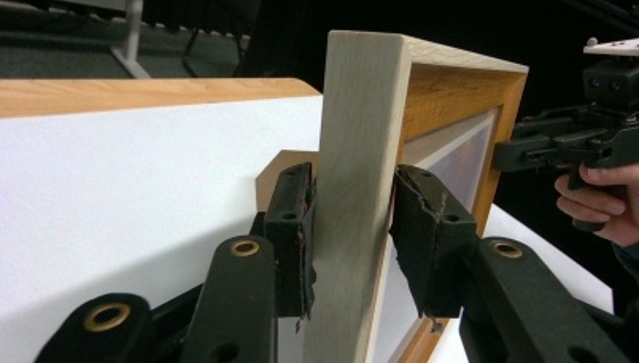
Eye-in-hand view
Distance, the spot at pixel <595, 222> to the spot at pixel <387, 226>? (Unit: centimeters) 30.9 centimeters.
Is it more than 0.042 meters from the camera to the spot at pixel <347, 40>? Yep.
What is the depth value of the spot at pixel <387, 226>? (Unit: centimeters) 9.5 centimeters.
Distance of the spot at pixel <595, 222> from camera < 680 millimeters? Yep.
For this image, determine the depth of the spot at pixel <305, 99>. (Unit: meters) 0.550 meters.
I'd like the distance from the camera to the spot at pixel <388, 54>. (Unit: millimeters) 80 millimeters.
